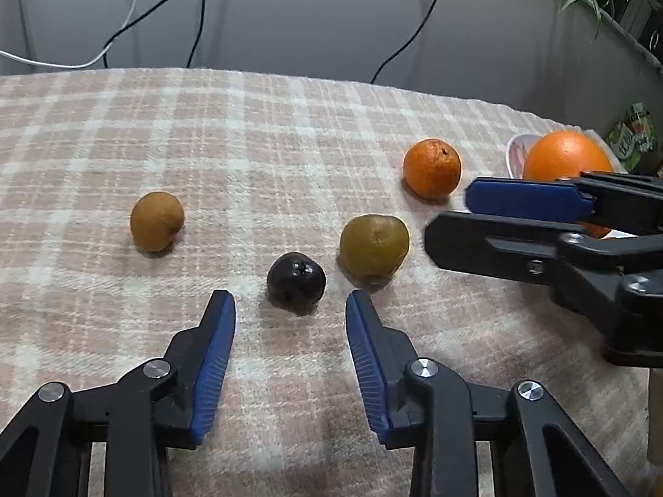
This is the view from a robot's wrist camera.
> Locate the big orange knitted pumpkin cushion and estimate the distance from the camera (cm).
I can't find the big orange knitted pumpkin cushion in this picture.
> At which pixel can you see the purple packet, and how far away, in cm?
I'd need a view that shows the purple packet, and this one doesn't.
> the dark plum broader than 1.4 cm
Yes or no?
Yes.
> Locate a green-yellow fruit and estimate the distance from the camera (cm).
column 374, row 247, 16.0 cm
